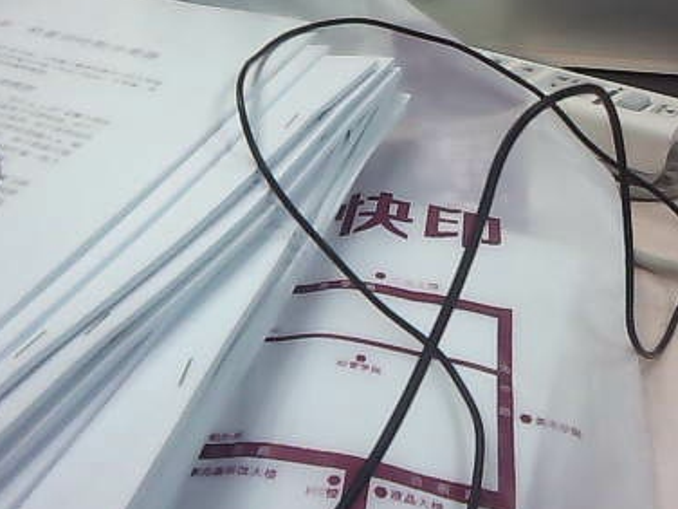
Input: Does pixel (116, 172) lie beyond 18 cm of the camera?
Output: yep
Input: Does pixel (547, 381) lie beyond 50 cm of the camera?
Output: nope
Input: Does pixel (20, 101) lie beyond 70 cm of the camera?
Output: nope
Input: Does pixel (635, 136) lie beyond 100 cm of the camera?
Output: nope
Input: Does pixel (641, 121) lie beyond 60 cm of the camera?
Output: nope
